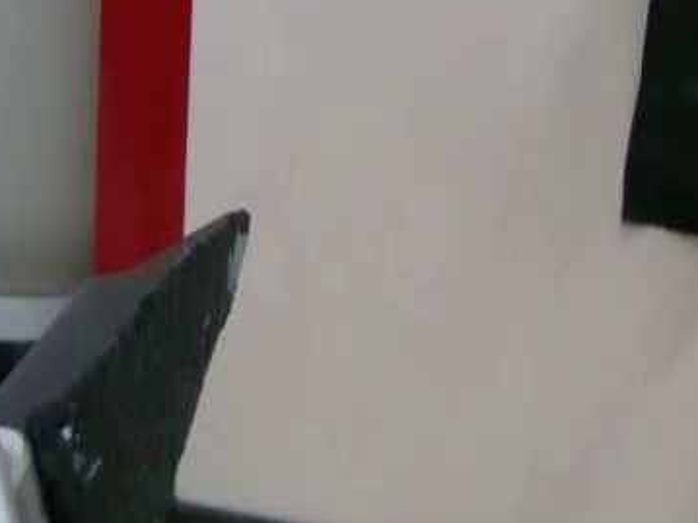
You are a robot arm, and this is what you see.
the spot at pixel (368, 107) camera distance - 50.8cm.
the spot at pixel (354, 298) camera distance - 53.8cm.
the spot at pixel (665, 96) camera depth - 43.8cm.
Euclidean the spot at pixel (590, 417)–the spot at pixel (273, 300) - 28.0cm.
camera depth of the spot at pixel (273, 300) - 55.4cm.
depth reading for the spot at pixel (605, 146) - 47.0cm.
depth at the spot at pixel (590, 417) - 50.9cm.
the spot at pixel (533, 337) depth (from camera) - 50.9cm.
